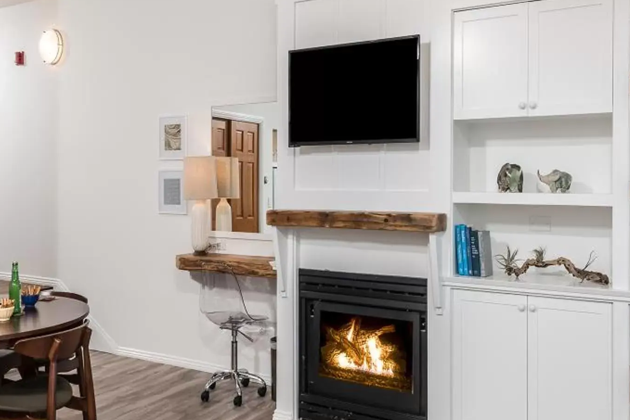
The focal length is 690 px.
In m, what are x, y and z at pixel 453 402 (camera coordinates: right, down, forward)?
(0.75, 1.06, 3.74)

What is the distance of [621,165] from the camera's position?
3.38 m

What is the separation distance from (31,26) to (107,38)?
1081mm

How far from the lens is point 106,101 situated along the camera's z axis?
5.87 meters

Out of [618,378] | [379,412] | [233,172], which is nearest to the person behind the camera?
[618,378]

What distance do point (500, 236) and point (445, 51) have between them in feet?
3.55

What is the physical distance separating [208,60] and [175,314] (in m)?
2.02

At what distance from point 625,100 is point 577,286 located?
92 cm

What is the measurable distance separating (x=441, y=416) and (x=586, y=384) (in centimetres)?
79

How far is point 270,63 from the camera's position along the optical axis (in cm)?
501

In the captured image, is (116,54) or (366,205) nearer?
(366,205)

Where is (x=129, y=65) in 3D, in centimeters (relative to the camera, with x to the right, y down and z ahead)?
(-156, -120, 573)

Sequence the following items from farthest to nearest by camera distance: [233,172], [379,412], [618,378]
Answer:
[233,172] > [379,412] > [618,378]

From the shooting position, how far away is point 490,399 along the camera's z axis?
363cm

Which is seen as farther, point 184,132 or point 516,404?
point 184,132

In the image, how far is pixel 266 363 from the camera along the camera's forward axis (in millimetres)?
5053

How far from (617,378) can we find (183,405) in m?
2.67

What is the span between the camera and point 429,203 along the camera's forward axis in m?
3.83

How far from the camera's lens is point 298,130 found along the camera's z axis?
165 inches

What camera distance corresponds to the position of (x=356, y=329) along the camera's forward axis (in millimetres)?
4094

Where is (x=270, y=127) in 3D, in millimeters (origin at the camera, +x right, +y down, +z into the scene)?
(-327, -580, 4912)

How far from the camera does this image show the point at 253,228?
16.6ft
